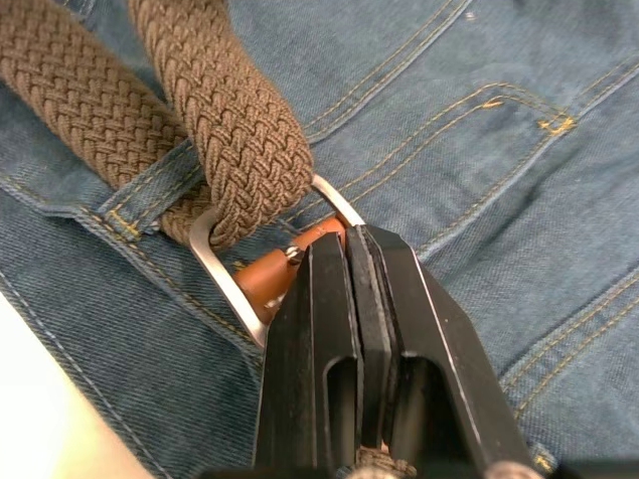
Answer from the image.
The silver buckle at pixel x=214, y=265 — depth?
Options: 50.5 centimeters | 23.0 centimeters | 4.8 centimeters | 10.5 centimeters
=> 10.5 centimeters
Along the viewing direction, how far away is pixel x=542, y=404?
Options: 11.8 centimeters | 21.1 centimeters
=> 11.8 centimeters
Pixel x=12, y=302 vs pixel x=558, y=99: is the first one farther from the camera?
Options: Yes | No
=> No
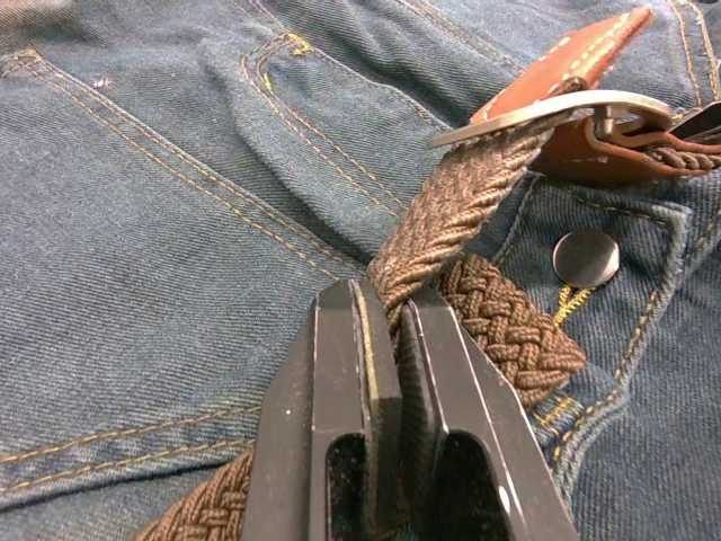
The metal button at pixel x=585, y=256 — depth?
Options: 5.9 centimeters | 1.7 centimeters | 10.8 centimeters | 3.2 centimeters
=> 10.8 centimeters
Along the viewing direction, how far away is the braided strap at pixel x=451, y=210?
Options: 8.3 centimeters | 3.8 centimeters
=> 8.3 centimeters
Pixel x=140, y=129 vs pixel x=135, y=437: is the first one farther from the camera?
Options: No | Yes
=> Yes
